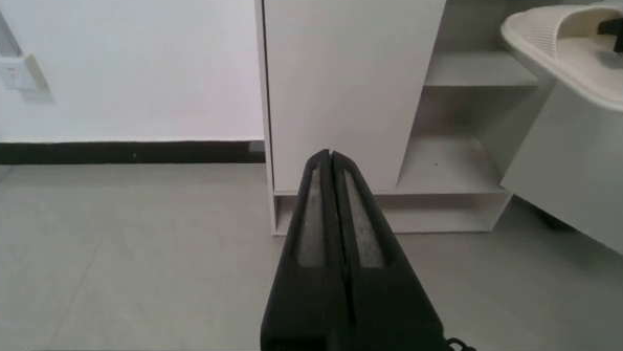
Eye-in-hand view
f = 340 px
Operator: How far is the grey tiled floor located at <126, 258> from point <501, 226>, in mm? No need to be exact.
Robot: 844 millimetres
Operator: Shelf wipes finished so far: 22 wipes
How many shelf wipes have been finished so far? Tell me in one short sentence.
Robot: So far, 22 wipes have been finished.
Operator: How far does point <155, 203> sit from point <164, 124>, in mm? No need to be exact.
Robot: 201 millimetres
Operator: How far is point <114, 116> located from point <226, 317>, in mm? No need to be exact.
Robot: 565 millimetres
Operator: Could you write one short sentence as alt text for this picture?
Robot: A gripper points toward a white cabinet with open shelves in a pale room.
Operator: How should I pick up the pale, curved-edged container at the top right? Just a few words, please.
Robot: Grip its rim gently
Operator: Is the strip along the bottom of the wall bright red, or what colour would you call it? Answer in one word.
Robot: Black
Operator: Could you check if point <251, 55> is closer to the camera than 300 millimetres?
Robot: No
